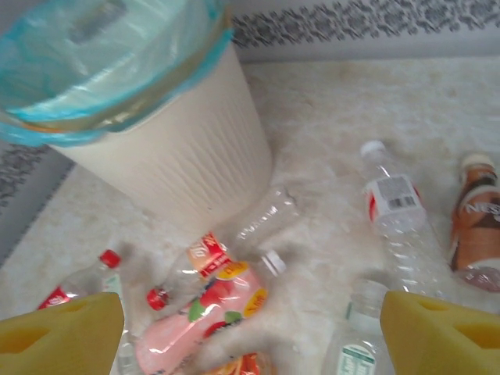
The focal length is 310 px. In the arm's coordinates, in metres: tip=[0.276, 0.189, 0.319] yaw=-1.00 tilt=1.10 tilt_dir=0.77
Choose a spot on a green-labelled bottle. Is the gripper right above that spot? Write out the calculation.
Green-labelled bottle: pixel (355, 336)
Going straight down, the gripper lands: below the image
Gap right in the image: about 0.016 m
Gap up in the image: about 0.032 m
Image right, in the arm's axes = (cos(yaw), sin(yaw)) = (cos(-1.00), sin(-1.00)) = (0.540, -0.841)
Image up, in the arm's axes = (-sin(yaw), cos(yaw)) = (0.841, 0.540)
Move = gap right * image right + gap up * image up = 0.016 * (0.540, -0.841) + 0.032 * (0.841, 0.540) = (0.036, 0.004) m
New position = tip + move = (0.276, 0.189) + (0.036, 0.004) = (0.312, 0.193) m
Length of the move = sqrt(0.036^2 + 0.004^2) = 0.036 m
Lined up (within 0.02 m)? 0.036 >= 0.02, so no
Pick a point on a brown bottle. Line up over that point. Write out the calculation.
Brown bottle: pixel (476, 226)
Going straight down, the gripper lands: below the image
Gap right in the image: about 0.154 m
Gap up in the image: about 0.122 m
Image right, in the arm's axes = (cos(yaw), sin(yaw)) = (cos(-1.00), sin(-1.00)) = (0.540, -0.841)
Image up, in the arm's axes = (-sin(yaw), cos(yaw)) = (0.841, 0.540)
Move = gap right * image right + gap up * image up = 0.154 * (0.540, -0.841) + 0.122 * (0.841, 0.540) = (0.186, -0.064) m
New position = tip + move = (0.276, 0.189) + (0.186, -0.064) = (0.462, 0.125) m
Length of the move = sqrt(0.186^2 + (-0.064)^2) = 0.197 m
Lined up before the move (within 0.02 m)? 0.197 >= 0.02, so no
